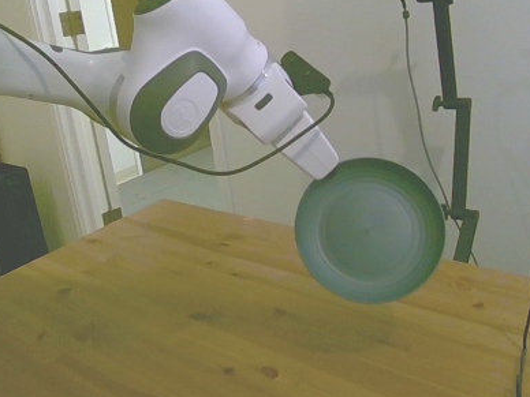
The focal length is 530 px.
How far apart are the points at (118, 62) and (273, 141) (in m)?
0.191
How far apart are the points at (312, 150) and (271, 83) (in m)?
0.085
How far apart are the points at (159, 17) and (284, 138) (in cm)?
18.2
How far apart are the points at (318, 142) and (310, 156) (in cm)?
1.7
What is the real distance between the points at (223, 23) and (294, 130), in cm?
13.5
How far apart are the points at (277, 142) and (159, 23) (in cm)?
17.6
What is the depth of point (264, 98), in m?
0.576
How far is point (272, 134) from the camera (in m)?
0.561
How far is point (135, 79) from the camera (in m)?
0.518
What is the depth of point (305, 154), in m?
0.577
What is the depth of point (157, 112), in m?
0.507
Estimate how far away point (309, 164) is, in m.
0.583
